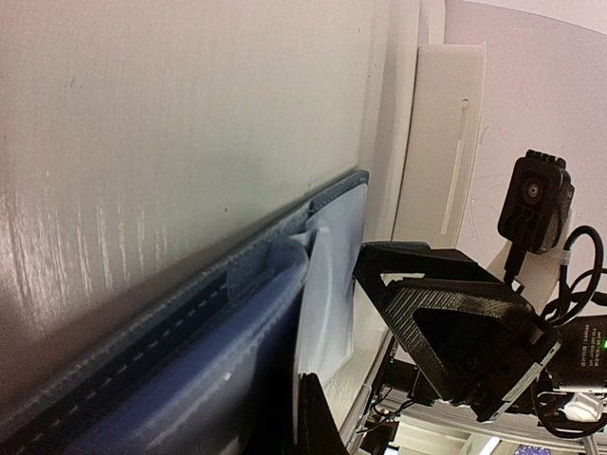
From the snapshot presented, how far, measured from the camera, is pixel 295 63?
7.1 cm

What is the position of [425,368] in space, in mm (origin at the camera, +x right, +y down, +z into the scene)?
(63, 71, 137)

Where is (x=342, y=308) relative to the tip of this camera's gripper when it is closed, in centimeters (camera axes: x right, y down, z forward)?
(2.2, -1.4, 4.8)

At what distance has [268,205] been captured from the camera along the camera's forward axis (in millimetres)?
74

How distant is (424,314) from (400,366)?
1.747 feet

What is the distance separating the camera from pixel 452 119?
0.248 m

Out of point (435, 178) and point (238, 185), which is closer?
point (238, 185)

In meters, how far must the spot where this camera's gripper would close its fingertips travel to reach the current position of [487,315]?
0.098

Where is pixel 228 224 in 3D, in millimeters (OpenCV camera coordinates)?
(-13, 0, 62)

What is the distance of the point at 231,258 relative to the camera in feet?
0.205

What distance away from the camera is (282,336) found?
0.077 metres

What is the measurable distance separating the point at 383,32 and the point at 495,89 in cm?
61.0

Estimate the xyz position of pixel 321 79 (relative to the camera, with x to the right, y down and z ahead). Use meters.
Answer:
(0.008, -0.041, 0.087)

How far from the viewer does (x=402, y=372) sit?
574mm

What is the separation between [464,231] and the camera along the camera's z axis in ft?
2.140

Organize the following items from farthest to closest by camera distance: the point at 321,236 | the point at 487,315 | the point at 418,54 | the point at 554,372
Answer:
the point at 418,54 > the point at 554,372 > the point at 487,315 > the point at 321,236

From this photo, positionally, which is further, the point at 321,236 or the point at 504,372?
the point at 504,372

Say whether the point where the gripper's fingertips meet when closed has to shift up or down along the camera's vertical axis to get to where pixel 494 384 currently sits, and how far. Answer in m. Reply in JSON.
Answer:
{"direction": "down", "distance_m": 0.034}

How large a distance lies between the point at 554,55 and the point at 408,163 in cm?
59.0

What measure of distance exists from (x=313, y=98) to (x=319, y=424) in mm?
83

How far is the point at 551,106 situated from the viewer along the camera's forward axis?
0.511 metres

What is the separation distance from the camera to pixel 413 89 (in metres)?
0.247

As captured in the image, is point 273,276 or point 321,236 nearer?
point 273,276

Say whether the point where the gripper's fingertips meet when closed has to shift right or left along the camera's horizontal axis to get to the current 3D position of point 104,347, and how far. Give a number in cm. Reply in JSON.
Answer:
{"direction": "left", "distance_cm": 2.7}

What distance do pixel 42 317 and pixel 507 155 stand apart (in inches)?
29.57

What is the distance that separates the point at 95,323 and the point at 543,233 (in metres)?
0.189

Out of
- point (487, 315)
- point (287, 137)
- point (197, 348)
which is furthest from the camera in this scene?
point (487, 315)
